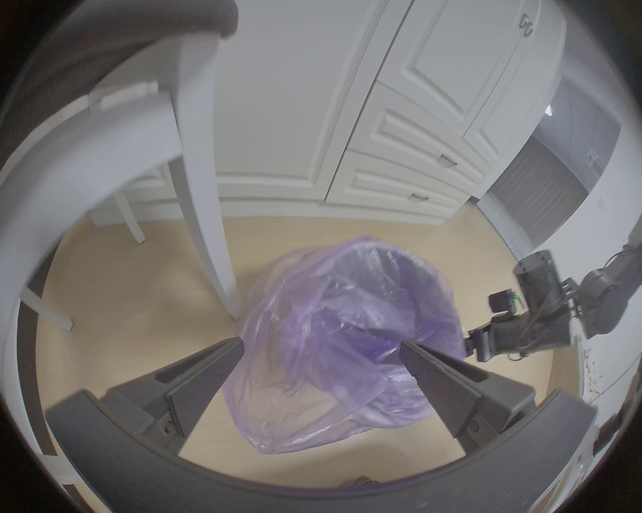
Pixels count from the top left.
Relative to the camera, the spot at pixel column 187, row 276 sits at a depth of 35.4 cm.
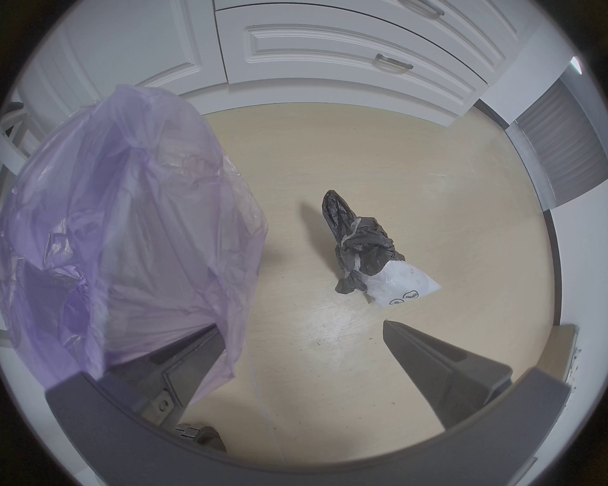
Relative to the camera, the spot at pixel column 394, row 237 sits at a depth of 30.5 cm.
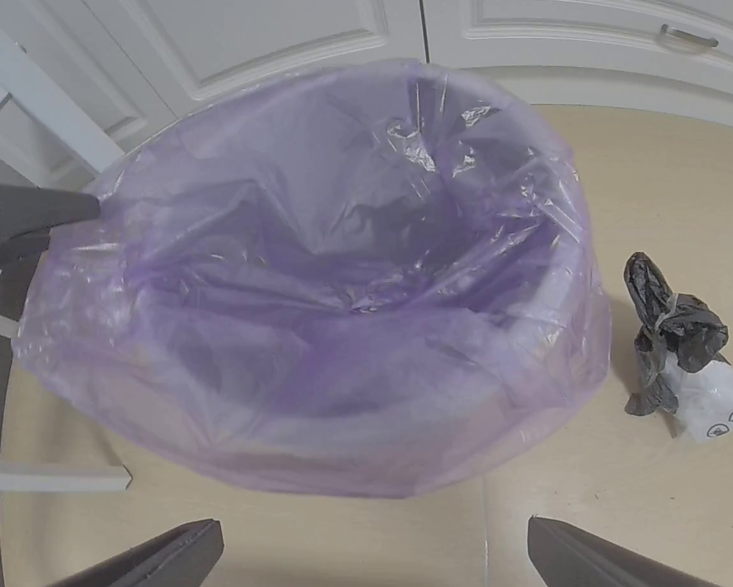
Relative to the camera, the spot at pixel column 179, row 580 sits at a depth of 5.3 cm.
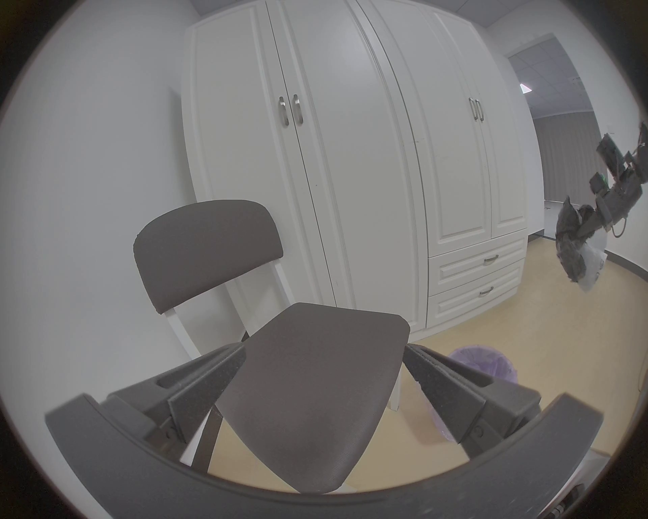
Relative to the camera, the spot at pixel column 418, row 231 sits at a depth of 60.1 cm.
